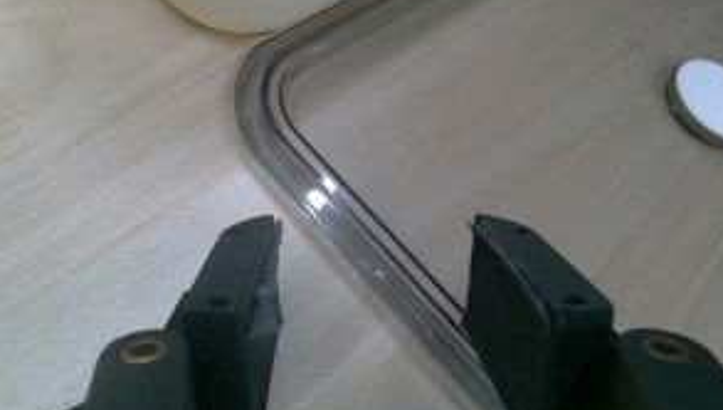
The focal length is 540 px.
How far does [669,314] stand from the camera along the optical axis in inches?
6.23

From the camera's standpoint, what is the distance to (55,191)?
120mm

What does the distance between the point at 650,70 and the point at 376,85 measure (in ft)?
0.370

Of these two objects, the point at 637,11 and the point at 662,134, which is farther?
the point at 637,11

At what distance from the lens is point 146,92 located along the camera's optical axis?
0.139 meters

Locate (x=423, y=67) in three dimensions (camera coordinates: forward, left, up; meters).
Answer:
(0.173, -0.019, 0.043)

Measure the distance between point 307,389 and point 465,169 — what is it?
0.078 metres

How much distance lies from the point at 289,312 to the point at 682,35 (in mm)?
199

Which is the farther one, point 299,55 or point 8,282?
point 299,55

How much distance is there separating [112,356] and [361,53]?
0.127m

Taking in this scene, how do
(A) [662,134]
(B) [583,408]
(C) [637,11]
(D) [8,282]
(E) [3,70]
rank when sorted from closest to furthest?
(B) [583,408]
(D) [8,282]
(E) [3,70]
(A) [662,134]
(C) [637,11]

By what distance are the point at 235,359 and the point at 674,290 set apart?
14.4 cm

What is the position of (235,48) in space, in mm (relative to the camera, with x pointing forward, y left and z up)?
(154, 37, 45)

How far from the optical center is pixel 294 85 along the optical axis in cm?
15.4

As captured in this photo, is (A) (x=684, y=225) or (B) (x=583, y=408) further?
(A) (x=684, y=225)

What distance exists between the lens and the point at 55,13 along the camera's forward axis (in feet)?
0.463

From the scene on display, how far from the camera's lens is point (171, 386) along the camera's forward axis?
5.8 centimetres

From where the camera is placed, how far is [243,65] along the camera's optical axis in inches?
5.98

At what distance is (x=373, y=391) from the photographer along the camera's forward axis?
0.401 ft

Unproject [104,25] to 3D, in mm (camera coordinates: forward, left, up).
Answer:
(144, 71, 49)

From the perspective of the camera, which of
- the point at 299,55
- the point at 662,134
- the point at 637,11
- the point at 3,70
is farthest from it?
the point at 637,11

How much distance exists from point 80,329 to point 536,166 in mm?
133

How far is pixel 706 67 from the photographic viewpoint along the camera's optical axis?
20.8cm
